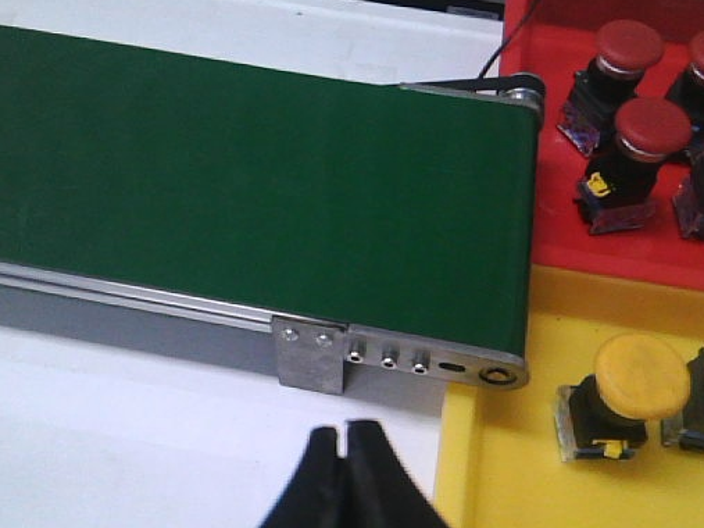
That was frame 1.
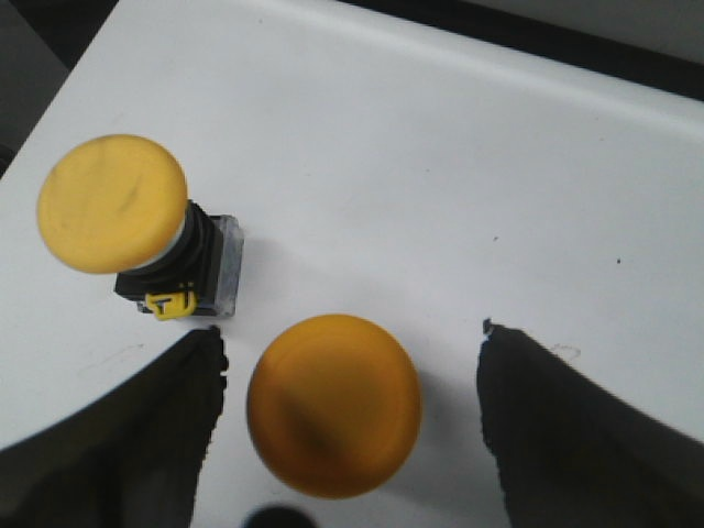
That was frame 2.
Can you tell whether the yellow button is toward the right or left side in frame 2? left
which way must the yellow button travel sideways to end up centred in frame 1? left
